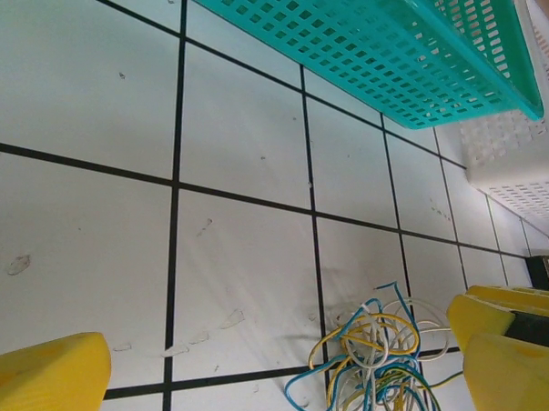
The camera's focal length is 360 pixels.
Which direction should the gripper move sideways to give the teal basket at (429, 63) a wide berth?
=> left
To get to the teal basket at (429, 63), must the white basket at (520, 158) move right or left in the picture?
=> left
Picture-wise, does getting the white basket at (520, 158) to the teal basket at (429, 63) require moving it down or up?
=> up
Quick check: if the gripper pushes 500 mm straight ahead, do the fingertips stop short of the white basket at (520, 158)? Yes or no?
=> no
